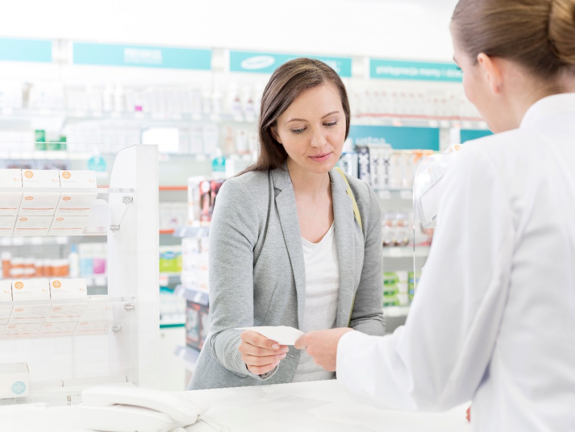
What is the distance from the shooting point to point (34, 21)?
5605mm

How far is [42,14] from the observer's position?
563 cm

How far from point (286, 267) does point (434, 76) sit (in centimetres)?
565

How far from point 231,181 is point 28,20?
4.60 m

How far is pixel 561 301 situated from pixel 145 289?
1.20m

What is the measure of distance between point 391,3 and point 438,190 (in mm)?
5944

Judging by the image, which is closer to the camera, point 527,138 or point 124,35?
point 527,138

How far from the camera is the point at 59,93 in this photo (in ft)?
17.7

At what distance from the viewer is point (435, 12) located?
709 centimetres

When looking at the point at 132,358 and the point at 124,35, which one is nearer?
the point at 132,358

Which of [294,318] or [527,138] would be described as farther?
[294,318]

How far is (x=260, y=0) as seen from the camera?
6.42 meters

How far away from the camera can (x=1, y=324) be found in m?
1.65

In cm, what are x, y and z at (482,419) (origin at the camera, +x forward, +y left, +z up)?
(94, -30, -32)

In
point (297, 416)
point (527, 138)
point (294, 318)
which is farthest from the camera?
point (294, 318)

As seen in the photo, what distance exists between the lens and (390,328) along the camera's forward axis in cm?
579

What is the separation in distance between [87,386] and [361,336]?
974mm

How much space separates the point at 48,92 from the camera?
17.6 ft

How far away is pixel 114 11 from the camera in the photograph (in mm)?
5870

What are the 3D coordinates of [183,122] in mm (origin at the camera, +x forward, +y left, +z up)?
(5964, 1032, 927)

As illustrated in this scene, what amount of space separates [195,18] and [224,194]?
15.4ft

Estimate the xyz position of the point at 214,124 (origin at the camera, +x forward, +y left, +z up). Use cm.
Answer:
(606, 73, 92)

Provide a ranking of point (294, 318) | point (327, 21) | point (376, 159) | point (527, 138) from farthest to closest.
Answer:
point (327, 21)
point (376, 159)
point (294, 318)
point (527, 138)
